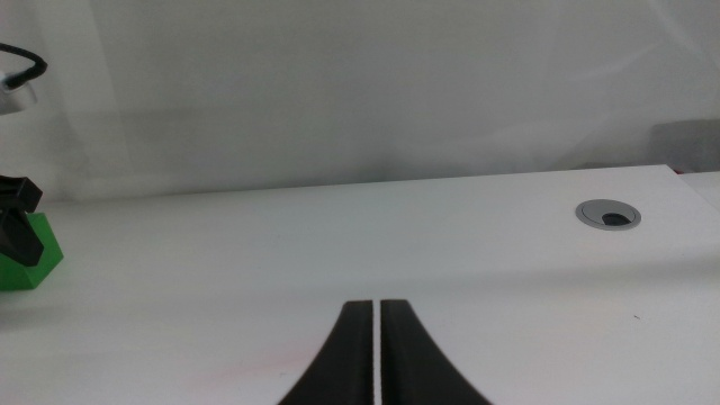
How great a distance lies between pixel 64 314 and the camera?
41.4 cm

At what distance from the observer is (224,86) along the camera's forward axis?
54.2 cm

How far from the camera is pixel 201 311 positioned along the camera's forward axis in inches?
15.96

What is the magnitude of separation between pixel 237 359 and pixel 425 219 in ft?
0.74

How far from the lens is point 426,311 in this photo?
38.2cm

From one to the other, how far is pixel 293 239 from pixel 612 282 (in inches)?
10.92

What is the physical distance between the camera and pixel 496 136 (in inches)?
23.20

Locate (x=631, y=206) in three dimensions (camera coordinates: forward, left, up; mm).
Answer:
(495, -262, -5)

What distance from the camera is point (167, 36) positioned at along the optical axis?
0.52 metres

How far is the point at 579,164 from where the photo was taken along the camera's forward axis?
614mm

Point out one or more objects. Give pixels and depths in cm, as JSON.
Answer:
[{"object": "green cube", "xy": [45, 259], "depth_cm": 46.3}]

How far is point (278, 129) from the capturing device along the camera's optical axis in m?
0.57

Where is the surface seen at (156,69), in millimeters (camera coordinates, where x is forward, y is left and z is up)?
(531, 211, 137)

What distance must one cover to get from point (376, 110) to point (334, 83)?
0.181 ft

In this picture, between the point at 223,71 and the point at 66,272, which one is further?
the point at 223,71

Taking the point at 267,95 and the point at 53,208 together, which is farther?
the point at 53,208

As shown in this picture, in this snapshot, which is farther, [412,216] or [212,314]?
[412,216]

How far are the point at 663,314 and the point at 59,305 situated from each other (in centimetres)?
47.0
